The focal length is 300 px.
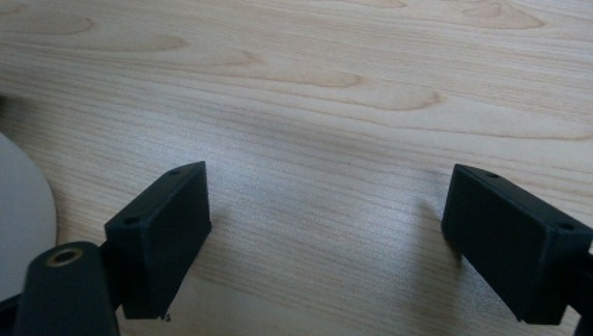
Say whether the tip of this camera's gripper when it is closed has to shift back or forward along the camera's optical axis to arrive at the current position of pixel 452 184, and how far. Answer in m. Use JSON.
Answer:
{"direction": "back", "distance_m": 0.025}

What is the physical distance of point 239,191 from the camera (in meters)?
0.109

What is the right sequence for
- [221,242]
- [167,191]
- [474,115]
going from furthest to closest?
[474,115], [221,242], [167,191]

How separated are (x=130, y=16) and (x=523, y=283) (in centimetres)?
19.0

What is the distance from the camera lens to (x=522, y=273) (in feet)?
0.212

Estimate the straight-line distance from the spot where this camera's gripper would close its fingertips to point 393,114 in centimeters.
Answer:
4.5

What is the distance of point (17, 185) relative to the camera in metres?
0.090

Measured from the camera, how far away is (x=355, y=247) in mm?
99

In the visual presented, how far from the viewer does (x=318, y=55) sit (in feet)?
0.458

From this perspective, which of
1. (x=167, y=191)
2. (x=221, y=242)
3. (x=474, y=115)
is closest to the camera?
(x=167, y=191)

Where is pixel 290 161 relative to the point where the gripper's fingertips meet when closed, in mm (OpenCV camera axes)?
(-11, -11, 2)

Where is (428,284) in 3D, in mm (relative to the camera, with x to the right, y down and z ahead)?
(41, 36, 94)

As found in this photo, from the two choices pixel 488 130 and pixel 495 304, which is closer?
pixel 495 304

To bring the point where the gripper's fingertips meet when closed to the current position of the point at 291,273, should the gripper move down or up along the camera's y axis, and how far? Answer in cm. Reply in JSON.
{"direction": "down", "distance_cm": 2.5}

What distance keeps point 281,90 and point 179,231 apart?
77mm

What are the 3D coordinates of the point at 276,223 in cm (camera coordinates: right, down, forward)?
(-0.6, 1.8, 10.3)

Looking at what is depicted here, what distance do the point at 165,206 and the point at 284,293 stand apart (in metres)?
0.046

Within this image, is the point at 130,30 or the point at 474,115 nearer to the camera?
the point at 474,115

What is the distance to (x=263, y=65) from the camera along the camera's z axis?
13.7 cm

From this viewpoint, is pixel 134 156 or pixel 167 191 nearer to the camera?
pixel 167 191

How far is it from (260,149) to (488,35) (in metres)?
0.124

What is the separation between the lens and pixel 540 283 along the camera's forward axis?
6.1cm

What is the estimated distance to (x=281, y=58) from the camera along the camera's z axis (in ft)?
0.455

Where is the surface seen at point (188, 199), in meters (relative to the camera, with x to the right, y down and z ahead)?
(-0.028, 0.008, 0.079)

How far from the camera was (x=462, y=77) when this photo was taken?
0.133 m

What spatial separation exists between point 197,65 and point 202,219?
7.9 centimetres

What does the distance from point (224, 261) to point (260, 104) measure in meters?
0.064
